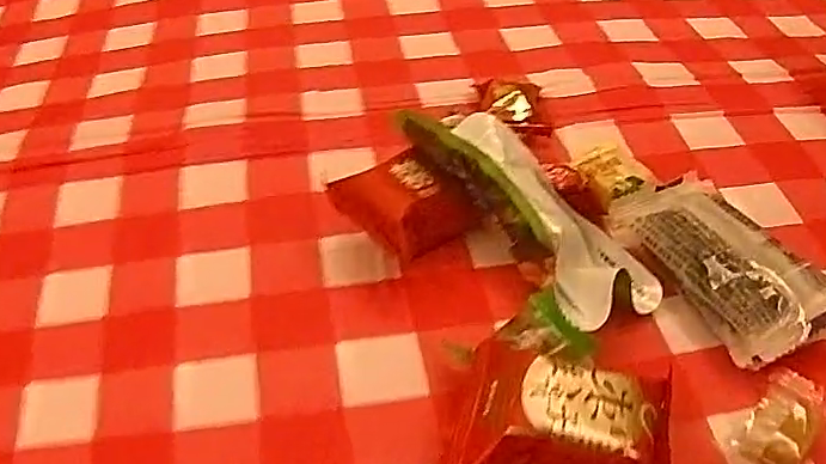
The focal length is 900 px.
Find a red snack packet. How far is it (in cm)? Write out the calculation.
Position in the image: (554, 426)
Edges: (461, 408), (668, 445)
Apparent size = sqrt((668 - 461)^2 + (445 - 408)^2) = 210 px
True size ≈ 6.0 cm
Distance from the camera = focal length * true size / apparent size = 900 * 6.0 / 210 = 25.7 cm
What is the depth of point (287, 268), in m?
0.319
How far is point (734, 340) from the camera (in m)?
0.286
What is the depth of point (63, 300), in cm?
29.9
